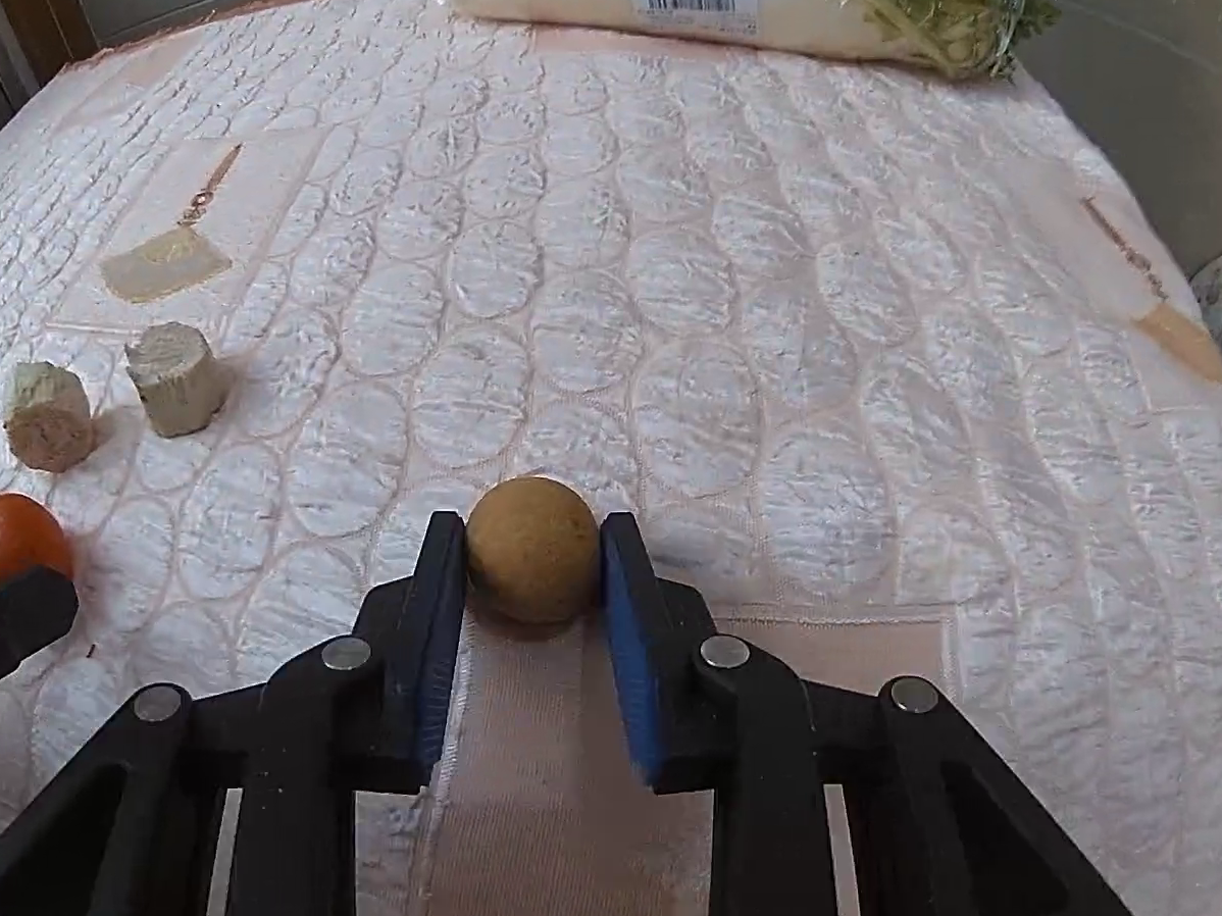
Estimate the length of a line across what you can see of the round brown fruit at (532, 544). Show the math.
Real size ≈ 3.0 cm
Edges: (532, 474), (532, 628)
Size in pixels = 628 − 474 = 154 px
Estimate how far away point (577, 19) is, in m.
0.285
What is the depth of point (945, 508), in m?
0.118
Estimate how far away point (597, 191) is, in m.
0.205
